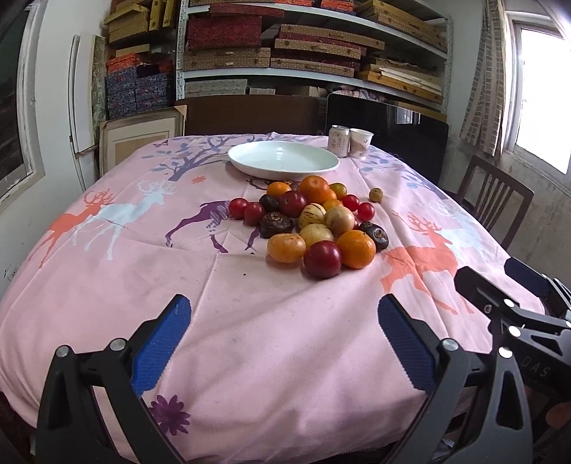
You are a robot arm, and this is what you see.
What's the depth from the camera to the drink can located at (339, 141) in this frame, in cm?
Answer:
61.1 cm
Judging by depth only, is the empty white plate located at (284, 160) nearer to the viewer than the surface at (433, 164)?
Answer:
yes
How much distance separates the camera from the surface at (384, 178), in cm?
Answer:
51.2 cm
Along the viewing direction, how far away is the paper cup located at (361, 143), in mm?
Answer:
608 mm
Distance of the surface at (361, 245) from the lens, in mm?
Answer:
241 mm
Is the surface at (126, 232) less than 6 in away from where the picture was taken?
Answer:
no
